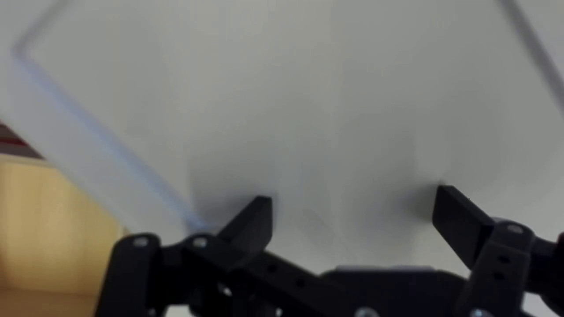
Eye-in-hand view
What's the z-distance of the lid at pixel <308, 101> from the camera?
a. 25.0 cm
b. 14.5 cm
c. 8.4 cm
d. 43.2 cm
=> b.
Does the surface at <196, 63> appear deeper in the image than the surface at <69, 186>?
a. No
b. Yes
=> a.
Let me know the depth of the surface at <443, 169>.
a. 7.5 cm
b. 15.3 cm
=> b.
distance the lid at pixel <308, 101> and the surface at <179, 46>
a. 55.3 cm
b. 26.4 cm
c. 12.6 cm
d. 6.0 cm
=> d.
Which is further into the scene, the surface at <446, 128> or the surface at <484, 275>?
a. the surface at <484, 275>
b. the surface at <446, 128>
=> b.
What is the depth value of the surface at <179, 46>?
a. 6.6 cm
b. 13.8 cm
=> b.
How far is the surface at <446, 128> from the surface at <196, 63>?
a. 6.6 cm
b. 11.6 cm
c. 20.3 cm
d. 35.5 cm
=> b.
